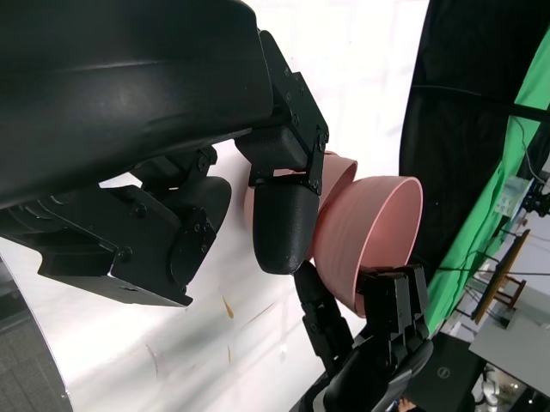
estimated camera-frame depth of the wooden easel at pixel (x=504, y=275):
109.7 cm
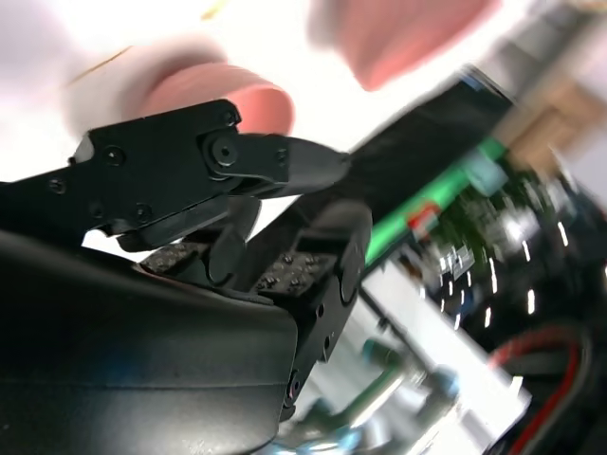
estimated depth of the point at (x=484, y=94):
106.4 cm
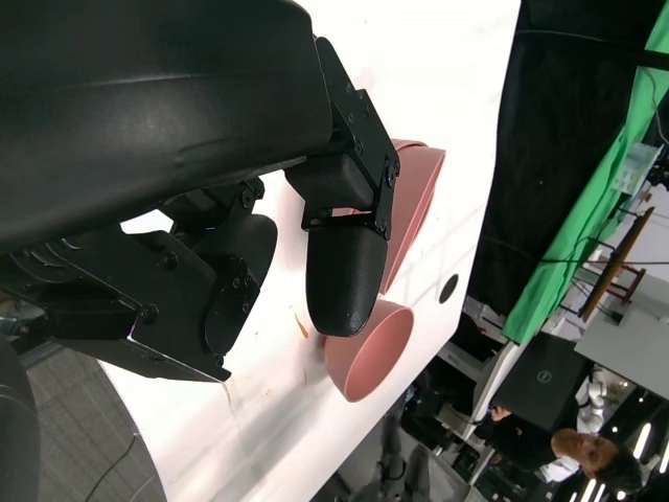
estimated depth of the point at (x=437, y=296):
71.4 cm
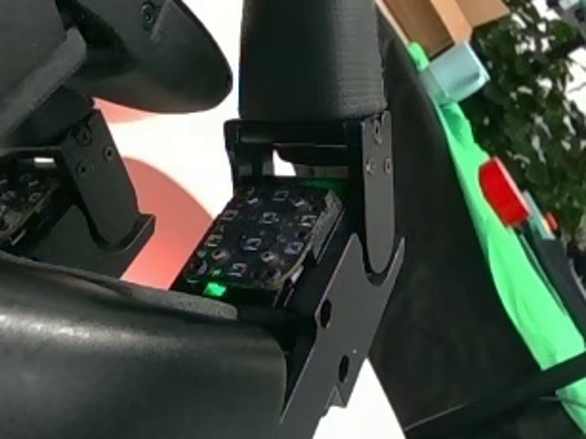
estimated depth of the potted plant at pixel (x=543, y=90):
398.7 cm
